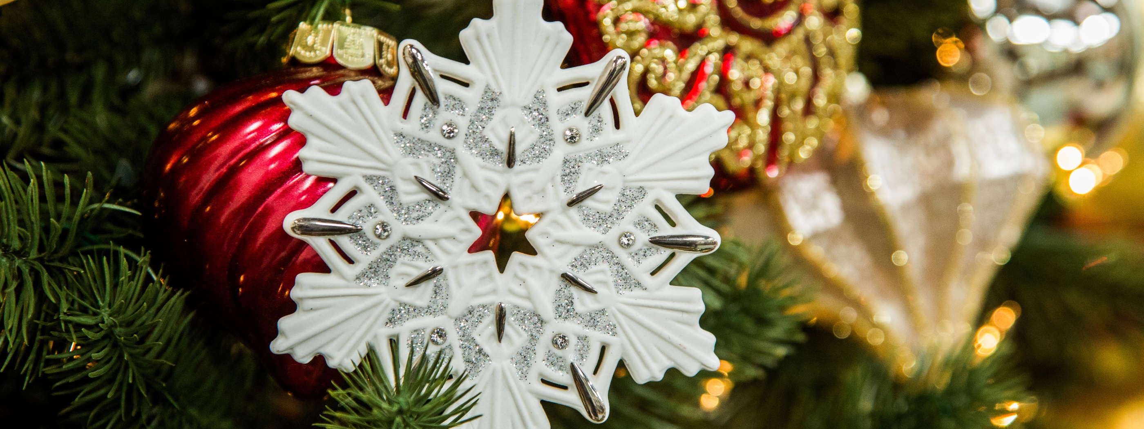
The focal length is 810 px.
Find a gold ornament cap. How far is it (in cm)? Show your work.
Position in the image: (345, 46)
Opposite edges: (291, 38), (396, 53)
Apparent size = sqrt((396 - 291)^2 + (53 - 38)^2) = 106 px
Real size ≈ 2.7 cm
Distance = focal length * real size / apparent size = 810 * 2.7 / 106 = 20.6 cm
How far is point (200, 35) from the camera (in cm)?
26.0
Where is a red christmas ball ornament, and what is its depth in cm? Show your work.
Position in the image: (251, 191)
Opposite edges: (220, 322), (302, 26)
Apparent size = sqrt((302 - 220)^2 + (322 - 26)^2) = 307 px
Real size ≈ 7.3 cm
Distance = focal length * real size / apparent size = 810 * 7.3 / 307 = 19.3 cm
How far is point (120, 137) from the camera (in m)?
0.23
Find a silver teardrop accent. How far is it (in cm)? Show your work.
Position in the image: (322, 226)
Opposite edges: (289, 226), (360, 229)
Apparent size = sqrt((360 - 289)^2 + (229 - 226)^2) = 71 px
Real size ≈ 1.6 cm
Distance = focal length * real size / apparent size = 810 * 1.6 / 71 = 18.3 cm
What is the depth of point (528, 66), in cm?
19.2
